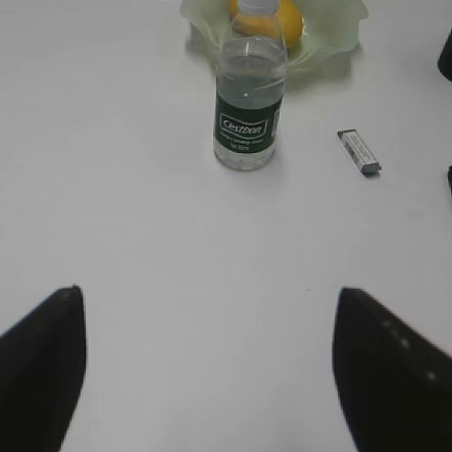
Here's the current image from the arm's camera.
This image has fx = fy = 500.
Input: What is the remaining forward travel for the fingers to reach the bottle (centimeters)?
Output: 30.8 cm.
Input: Would the gripper have to move left or right to meet the bottle?
Output: Looks like right.
Input: Up or down from the gripper's aim in the wrist cam: how far to the bottle (centimeters)?
Output: 3.0 cm up relative to the gripper axis.
